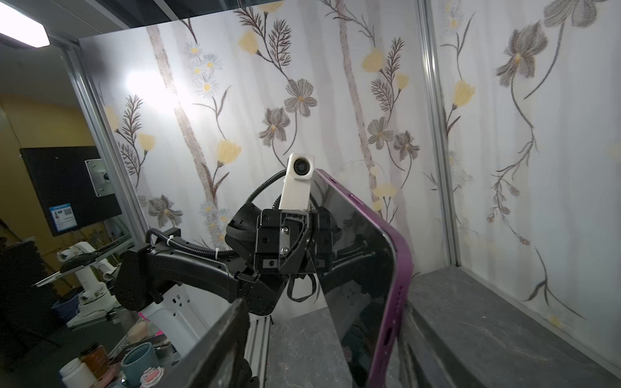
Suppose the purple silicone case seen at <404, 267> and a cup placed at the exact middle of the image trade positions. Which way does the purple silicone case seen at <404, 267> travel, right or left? left
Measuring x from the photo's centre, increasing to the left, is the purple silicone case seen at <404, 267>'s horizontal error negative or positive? negative
